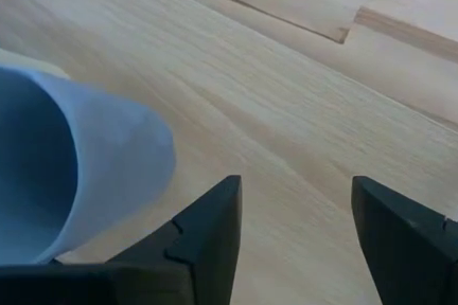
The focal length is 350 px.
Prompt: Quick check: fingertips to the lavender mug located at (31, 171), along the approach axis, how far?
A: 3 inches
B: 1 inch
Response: A

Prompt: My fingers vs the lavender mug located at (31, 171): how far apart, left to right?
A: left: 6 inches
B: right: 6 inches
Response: A

